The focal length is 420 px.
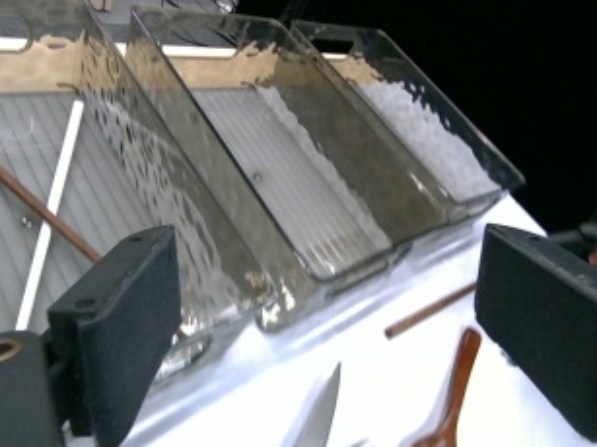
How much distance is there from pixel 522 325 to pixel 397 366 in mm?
254

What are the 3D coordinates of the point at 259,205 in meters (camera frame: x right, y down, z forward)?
(-0.023, -0.011, 0.251)

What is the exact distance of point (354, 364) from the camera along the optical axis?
1.001 feet

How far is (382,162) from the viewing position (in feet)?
1.213

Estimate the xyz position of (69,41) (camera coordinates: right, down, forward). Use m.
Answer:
(-0.172, -0.137, 0.312)

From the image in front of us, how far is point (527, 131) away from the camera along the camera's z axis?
1.122 metres

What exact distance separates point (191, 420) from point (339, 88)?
0.307m

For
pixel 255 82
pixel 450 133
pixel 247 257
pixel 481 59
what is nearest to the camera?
pixel 247 257

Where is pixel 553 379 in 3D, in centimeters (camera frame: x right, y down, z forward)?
(4.7, 2.9, 7.8)

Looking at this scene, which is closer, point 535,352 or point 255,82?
point 535,352

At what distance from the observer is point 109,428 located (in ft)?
0.227

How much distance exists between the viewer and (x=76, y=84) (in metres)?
0.340

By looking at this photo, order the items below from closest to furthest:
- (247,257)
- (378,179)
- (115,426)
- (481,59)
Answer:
1. (115,426)
2. (247,257)
3. (378,179)
4. (481,59)

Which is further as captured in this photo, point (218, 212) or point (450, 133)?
point (450, 133)

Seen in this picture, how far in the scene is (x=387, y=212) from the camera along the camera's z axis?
372 millimetres

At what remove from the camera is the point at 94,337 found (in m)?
0.063

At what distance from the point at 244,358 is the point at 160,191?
4.84 inches

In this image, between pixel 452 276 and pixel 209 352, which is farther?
pixel 452 276

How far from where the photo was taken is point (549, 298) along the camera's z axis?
0.254 feet

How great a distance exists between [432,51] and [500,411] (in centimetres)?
114.8

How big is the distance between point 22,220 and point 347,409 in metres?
0.239

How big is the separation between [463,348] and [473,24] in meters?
1.081

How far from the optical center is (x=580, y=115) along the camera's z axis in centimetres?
103.1
